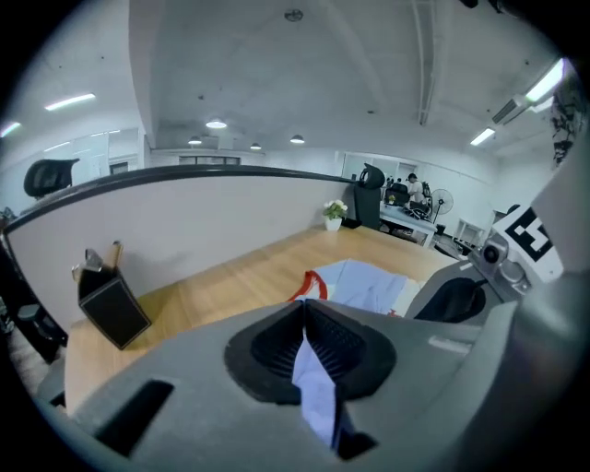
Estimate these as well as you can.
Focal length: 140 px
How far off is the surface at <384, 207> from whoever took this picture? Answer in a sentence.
The range from the camera to the surface at <384, 207> is 61.7 inches.

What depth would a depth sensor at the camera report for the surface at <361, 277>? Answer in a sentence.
The surface at <361, 277> has a depth from the camera of 13.8 inches.

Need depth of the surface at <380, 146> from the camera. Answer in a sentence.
From where the picture was taken, the surface at <380, 146> is about 156.5 inches away.

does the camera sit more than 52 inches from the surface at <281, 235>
No.

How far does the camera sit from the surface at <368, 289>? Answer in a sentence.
Looking through the camera, the surface at <368, 289> is about 12.1 inches away.

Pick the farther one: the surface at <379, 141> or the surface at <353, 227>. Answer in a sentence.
Depth comparison of the surface at <379, 141> and the surface at <353, 227>: the farther is the surface at <379, 141>.

